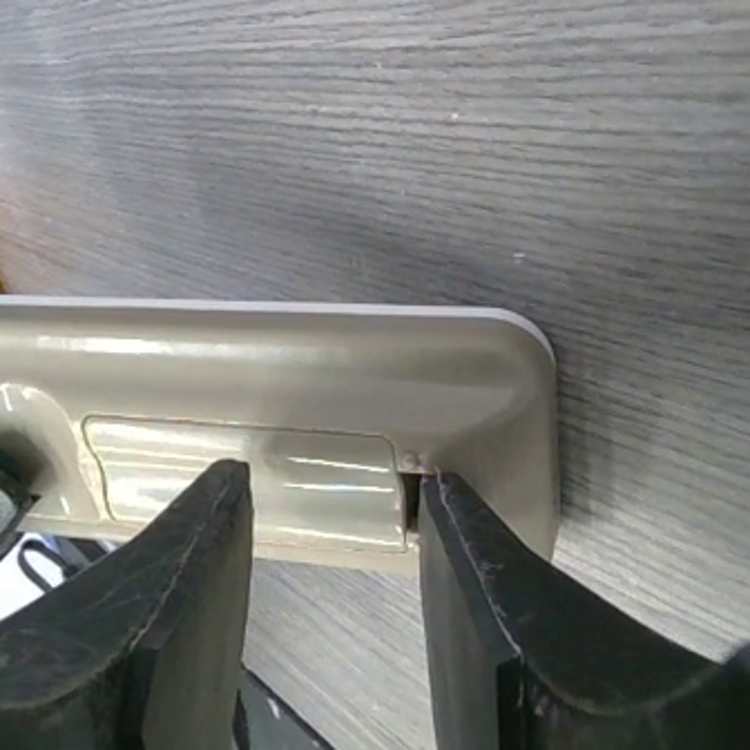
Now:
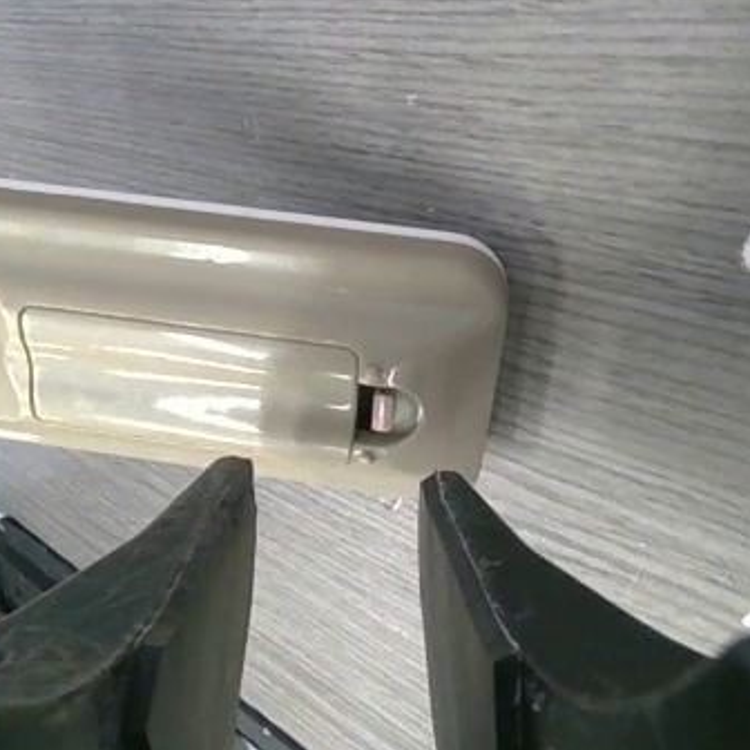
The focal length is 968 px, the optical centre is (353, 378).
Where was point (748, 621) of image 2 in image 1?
out of view
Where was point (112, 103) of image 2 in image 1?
[227, 229]
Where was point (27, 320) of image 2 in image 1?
moved
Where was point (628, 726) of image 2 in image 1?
on the gripper
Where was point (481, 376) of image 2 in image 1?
moved
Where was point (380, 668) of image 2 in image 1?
out of view
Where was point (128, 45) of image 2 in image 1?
[238, 177]
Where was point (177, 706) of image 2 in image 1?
on the gripper
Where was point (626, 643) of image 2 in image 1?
on the gripper
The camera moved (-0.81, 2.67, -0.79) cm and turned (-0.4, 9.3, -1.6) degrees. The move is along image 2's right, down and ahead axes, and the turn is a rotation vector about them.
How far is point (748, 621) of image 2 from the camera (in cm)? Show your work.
Match in image 1: out of view, so can't triangulate
Estimated depth: about 15.3 cm
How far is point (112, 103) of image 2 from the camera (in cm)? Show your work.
Match in image 1: (227, 229)
Lens distortion: small
Corrected for the turn = (227, 229) rotated by (0.4, -9.3, 1.6) degrees = (67, 211)
Parallax in y = 211 - 103 = 108 px
Pixels from centre = 211 - 378 = -167 px
Depth = (focal length * move down - pixels from centre * move ahead) / parallax = (968 * 2.67 - (-167) * (-0.79)) / 108 = (2584.56 - 131.93) / 108 = 2452.63 / 108 = 22.7 cm
